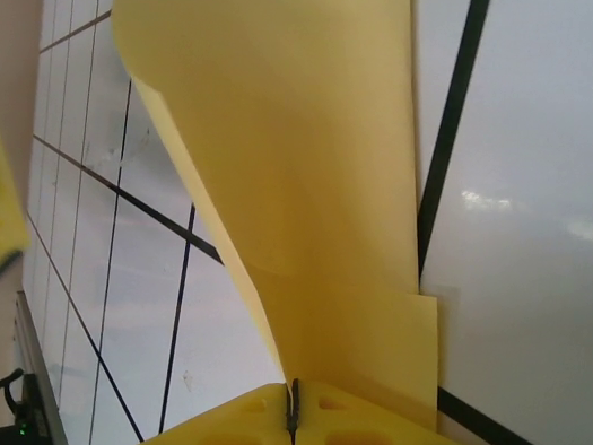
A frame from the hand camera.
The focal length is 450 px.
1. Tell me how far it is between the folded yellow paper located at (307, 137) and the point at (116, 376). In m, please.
My estimate is 0.191 metres.
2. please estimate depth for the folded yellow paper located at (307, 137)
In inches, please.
Roughly 3.9 inches.
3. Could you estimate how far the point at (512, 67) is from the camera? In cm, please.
Approximately 7.2 centimetres.
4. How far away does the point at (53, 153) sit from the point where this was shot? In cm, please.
That's 42.8 centimetres.
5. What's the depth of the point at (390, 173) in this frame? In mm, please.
Looks like 87 millimetres.
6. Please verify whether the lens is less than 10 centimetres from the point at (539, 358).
yes
